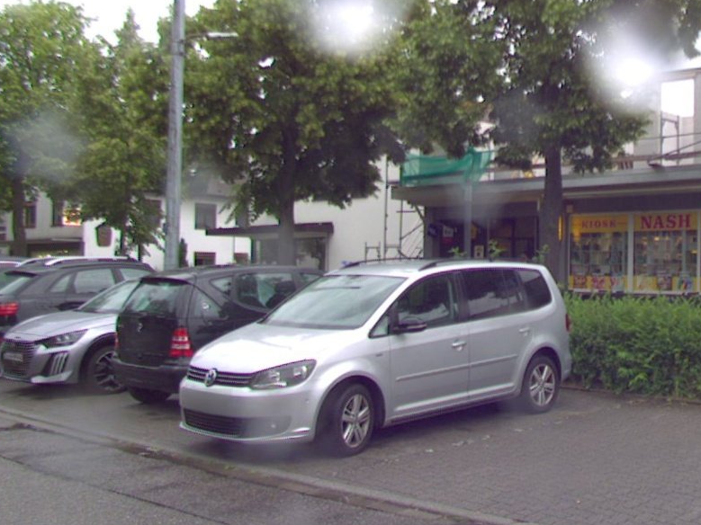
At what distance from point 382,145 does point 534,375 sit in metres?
14.7

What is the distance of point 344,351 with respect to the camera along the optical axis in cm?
771

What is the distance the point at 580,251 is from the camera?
24.2m

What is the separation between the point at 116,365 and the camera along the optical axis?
10.5m

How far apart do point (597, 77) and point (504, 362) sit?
7.73 metres

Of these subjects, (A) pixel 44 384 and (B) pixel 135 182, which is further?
(B) pixel 135 182

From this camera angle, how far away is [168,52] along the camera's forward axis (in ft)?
79.2

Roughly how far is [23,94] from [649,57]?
27121mm

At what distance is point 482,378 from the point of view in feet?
28.7

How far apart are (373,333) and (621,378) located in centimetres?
405

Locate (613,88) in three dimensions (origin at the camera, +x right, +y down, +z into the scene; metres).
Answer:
(4.42, -2.87, 14.62)

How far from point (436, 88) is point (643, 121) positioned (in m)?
3.73

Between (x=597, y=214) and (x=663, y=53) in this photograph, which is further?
(x=597, y=214)

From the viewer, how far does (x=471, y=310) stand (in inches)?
343

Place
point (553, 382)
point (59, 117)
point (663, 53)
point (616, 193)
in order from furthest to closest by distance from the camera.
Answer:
point (59, 117)
point (616, 193)
point (663, 53)
point (553, 382)

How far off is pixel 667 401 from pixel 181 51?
13.4 metres

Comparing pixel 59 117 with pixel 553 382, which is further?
pixel 59 117

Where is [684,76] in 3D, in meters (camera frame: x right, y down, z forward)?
(8.22, -4.47, 21.13)

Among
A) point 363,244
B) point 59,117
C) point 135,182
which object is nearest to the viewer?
point 135,182

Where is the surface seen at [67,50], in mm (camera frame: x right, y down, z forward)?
(-10762, -8037, 37303)

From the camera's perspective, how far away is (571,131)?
604 inches

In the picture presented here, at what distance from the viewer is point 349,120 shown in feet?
79.0

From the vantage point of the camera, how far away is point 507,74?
1896 centimetres
